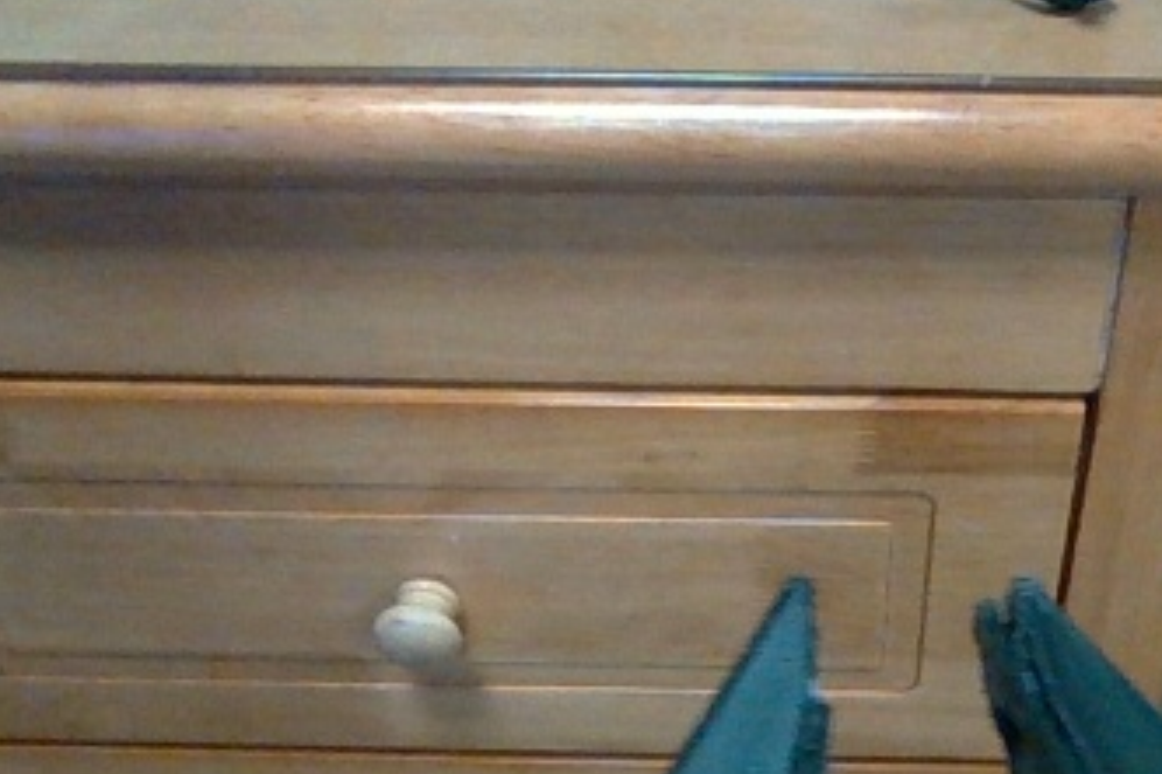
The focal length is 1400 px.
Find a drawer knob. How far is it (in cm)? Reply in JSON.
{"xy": [418, 632], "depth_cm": 40.5}
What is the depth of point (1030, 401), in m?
0.385
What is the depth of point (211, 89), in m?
0.330
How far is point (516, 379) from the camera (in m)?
0.381
